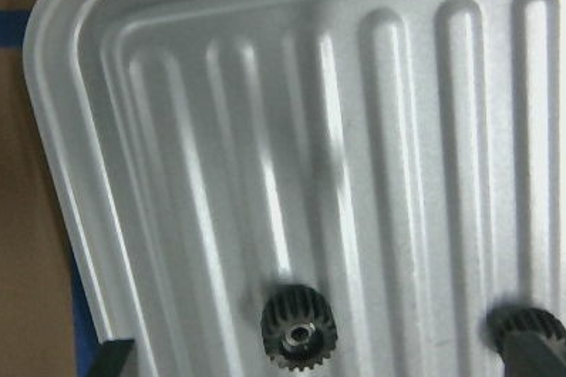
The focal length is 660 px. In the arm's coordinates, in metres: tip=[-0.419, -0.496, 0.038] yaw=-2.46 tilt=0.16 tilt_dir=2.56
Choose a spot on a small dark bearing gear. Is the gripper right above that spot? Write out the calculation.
Small dark bearing gear: pixel (296, 323)
Where the gripper would land: (304, 291)
Error right in the picture ≈ -0.003 m
Error up in the picture ≈ -0.007 m
Picture right, in the arm's axes = (cos(yaw), sin(yaw)) = (cos(-2.46), sin(-2.46)) = (-0.777, -0.630)
Picture up, in the arm's axes = (-sin(yaw), cos(yaw)) = (0.630, -0.777)
Move = error right · picture right + error up · picture up = -0.003 · (-0.777, -0.630) + (-0.007) · (0.630, -0.777) = (-0.002, 0.007) m
Goal = tip + move = (-0.419, -0.496) + (-0.002, 0.007) = (-0.421, -0.489) m
Distance to move = √((-0.002)² + 0.007²) = 0.007 m
Lined up (within 0.02 m)? 0.007 < 0.02, so yes
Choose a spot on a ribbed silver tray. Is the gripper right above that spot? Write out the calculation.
Ribbed silver tray: pixel (431, 110)
Where the gripper would land: (304, 291)
Error right in the picture ≈ 0.035 m
Error up in the picture ≈ 0.053 m
Picture right, in the arm's axes = (cos(yaw), sin(yaw)) = (cos(-2.46), sin(-2.46)) = (-0.777, -0.630)
Picture up, in the arm's axes = (-sin(yaw), cos(yaw)) = (0.630, -0.777)
Move = error right · picture right + error up · picture up = 0.035 · (-0.777, -0.630) + 0.053 · (0.630, -0.777) = (0.006, -0.063) m
Goal = tip + move = (-0.419, -0.496) + (0.006, -0.063) = (-0.413, -0.559) m
Distance to move = √(0.006² + (-0.063)²) = 0.063 m
Lined up (within 0.02 m)? 0.063 ≥ 0.02, so no
